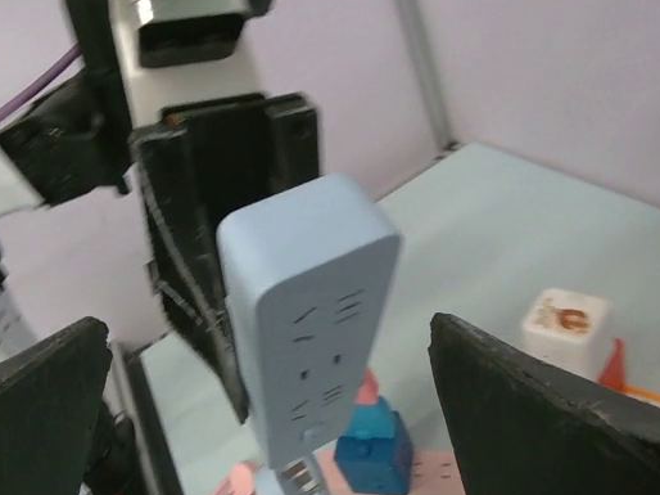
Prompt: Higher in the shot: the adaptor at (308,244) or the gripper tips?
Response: the adaptor at (308,244)

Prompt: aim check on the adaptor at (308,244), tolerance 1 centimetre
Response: no

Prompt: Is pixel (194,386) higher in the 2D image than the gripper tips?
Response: no

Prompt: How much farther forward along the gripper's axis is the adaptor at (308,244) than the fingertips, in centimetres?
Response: around 0.9 centimetres

